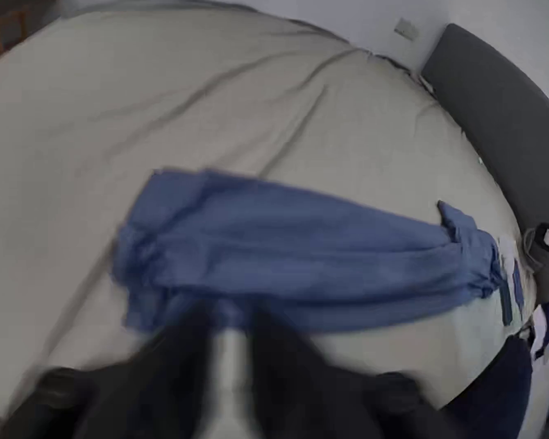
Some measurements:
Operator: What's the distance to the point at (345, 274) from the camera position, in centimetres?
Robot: 23.2 centimetres.
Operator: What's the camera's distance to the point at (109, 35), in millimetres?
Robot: 379 millimetres.
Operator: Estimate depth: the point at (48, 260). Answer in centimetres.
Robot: 14.3 centimetres.
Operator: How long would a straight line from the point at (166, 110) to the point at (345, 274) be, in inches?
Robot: 12.4 inches.
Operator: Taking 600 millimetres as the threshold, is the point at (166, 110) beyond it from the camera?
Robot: No.
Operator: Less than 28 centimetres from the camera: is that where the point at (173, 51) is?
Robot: No.
